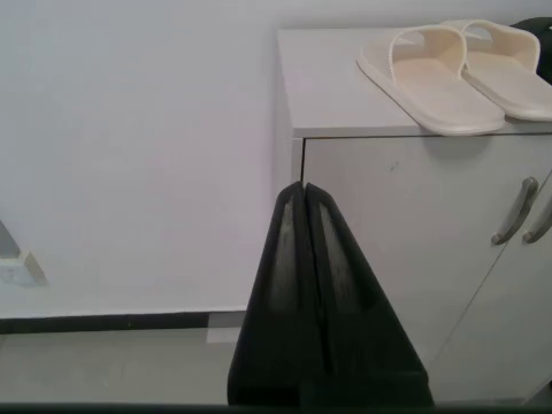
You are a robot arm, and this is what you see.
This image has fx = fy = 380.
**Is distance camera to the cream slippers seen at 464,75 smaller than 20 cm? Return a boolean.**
False

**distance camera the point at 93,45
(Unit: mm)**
About 493 mm

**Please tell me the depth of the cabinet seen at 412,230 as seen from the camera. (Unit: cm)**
About 38.9 cm

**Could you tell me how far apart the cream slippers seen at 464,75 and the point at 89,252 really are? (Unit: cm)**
About 67.8 cm

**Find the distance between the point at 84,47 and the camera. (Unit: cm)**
About 49.3 cm

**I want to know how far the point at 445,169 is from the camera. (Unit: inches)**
About 13.3 in

